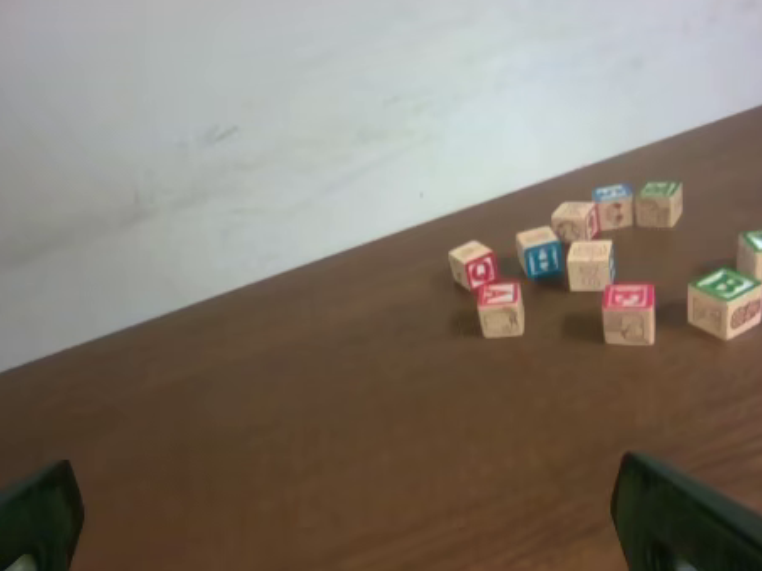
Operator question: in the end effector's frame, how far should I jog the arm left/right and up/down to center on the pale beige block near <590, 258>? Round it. 18 cm right, 9 cm down
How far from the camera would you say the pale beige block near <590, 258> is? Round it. Roughly 42 cm
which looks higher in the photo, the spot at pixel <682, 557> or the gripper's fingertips The gripper's fingertips
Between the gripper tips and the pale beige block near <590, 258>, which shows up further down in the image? The gripper tips
